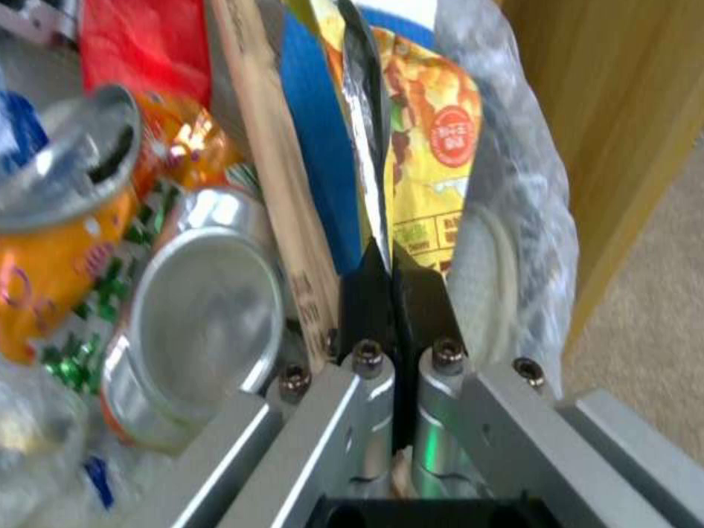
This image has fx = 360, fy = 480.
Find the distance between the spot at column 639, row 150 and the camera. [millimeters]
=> The spot at column 639, row 150 sits about 320 mm away.
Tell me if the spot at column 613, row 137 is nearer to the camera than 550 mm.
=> Yep.
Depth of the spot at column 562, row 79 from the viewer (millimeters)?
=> About 418 mm from the camera.
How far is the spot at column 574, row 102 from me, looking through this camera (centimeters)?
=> Maybe 39.9 cm.
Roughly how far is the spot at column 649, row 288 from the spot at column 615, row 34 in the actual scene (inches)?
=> The distance is about 14.4 in.
